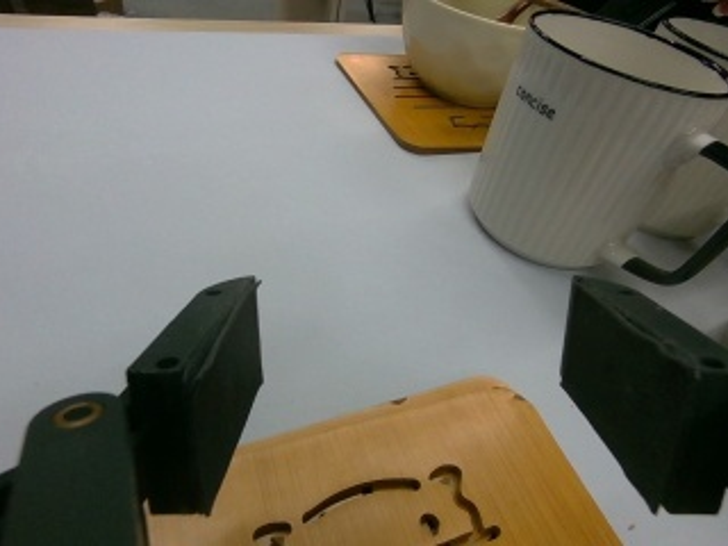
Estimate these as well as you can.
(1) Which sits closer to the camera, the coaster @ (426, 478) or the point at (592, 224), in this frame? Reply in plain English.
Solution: Of the point at (592, 224) and the coaster @ (426, 478), the one nearer the lens is the coaster @ (426, 478).
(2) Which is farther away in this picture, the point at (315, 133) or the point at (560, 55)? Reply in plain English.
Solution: Of the point at (315, 133) and the point at (560, 55), the more remote from the camera is the point at (315, 133).
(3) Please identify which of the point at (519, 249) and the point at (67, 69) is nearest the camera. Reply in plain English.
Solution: The point at (519, 249) and the point at (67, 69) differ in depth, and the closer of them is the point at (519, 249).
